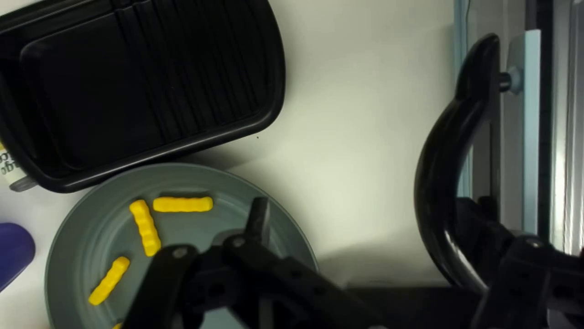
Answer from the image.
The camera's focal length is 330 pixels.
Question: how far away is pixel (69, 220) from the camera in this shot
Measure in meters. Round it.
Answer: 0.30 meters

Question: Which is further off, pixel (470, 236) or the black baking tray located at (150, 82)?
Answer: the black baking tray located at (150, 82)

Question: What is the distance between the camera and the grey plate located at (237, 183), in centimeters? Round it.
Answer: 29 centimeters

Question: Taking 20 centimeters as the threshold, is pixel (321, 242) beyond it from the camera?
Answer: yes

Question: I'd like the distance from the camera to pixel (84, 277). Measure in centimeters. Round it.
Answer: 33 centimeters

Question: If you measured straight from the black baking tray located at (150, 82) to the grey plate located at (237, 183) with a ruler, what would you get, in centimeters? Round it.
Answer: 12 centimeters

